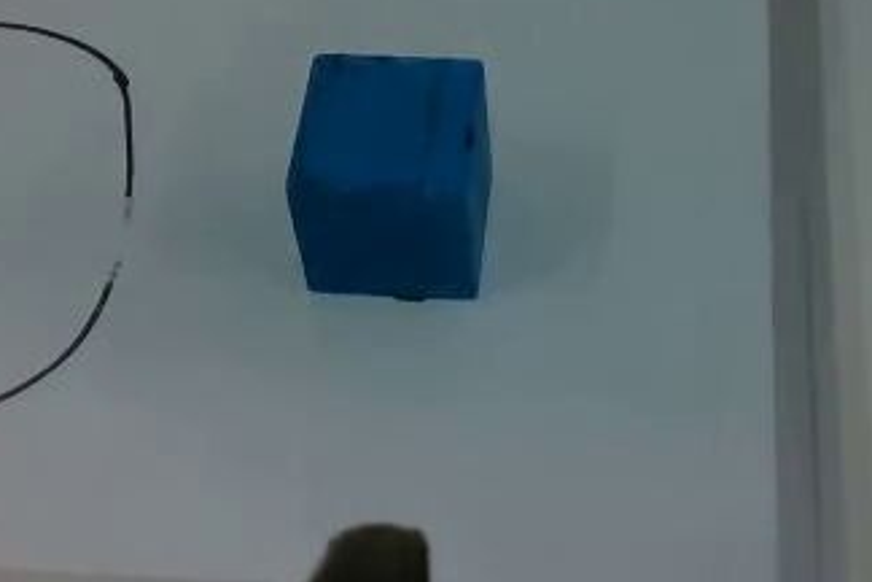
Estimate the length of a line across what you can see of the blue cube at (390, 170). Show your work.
Actual size: about 6.7 cm
Edges: (385, 294), (395, 57)
Size in pixels = sqrt((395 - 385)^2 + (294 - 57)^2) = 237 px
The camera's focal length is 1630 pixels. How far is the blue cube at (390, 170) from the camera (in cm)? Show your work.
Distance = focal length * actual size / size in pixels = 1630 * 6.7 / 237 = 46.1 cm
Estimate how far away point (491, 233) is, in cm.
48.4
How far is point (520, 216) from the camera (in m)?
0.49
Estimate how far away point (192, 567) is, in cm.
42.0
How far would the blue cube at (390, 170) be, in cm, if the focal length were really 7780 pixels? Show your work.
Distance = focal length * actual size / size in pixels = 7780 * 6.7 / 237 = 219.9 cm
